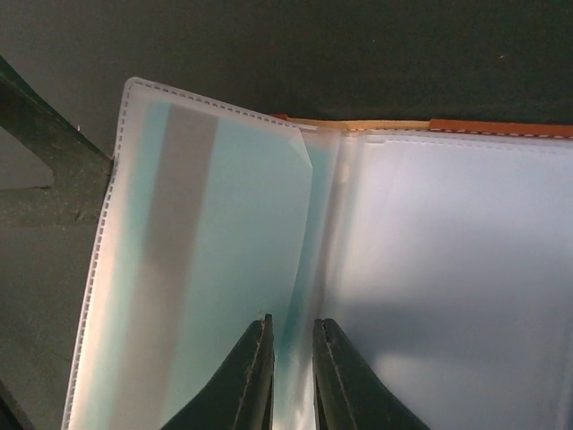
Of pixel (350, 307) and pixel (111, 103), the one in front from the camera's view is pixel (350, 307).
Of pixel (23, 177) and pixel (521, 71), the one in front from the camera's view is pixel (521, 71).
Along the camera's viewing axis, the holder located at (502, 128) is 90 mm out.
